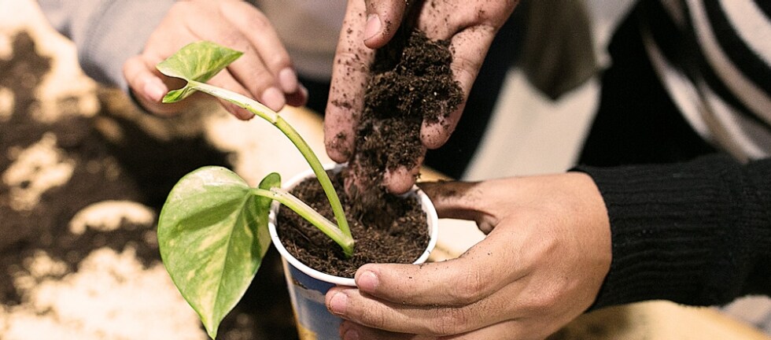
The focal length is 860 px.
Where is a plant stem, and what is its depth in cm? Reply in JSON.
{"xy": [293, 138], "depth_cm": 42.6}
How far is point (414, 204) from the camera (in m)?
0.472
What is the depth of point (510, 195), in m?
0.472
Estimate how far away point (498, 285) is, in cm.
42.9
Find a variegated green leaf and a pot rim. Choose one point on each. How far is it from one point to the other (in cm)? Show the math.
Variegated green leaf: pixel (195, 65), depth ≈ 42.8 cm
Pot rim: pixel (338, 279), depth ≈ 41.7 cm
Gap across the image ≈ 12.7 cm
Depth gap = 42.8 − 41.7 = 1.1 cm
Straight-line distance = √(gap across the image² + depth gap²) = √(12.7² + 1.1²) = 12.7 cm
